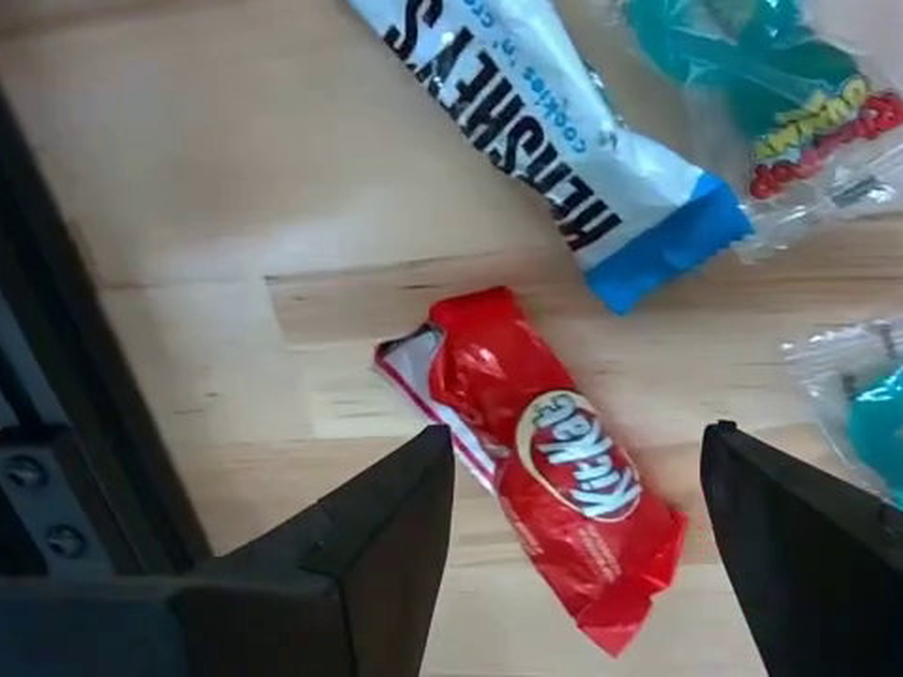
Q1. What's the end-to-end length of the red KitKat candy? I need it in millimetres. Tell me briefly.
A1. Roughly 80 mm.

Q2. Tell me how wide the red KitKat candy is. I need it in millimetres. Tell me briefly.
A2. Roughly 28 mm.

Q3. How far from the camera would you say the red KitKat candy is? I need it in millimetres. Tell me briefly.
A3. Roughly 125 mm.

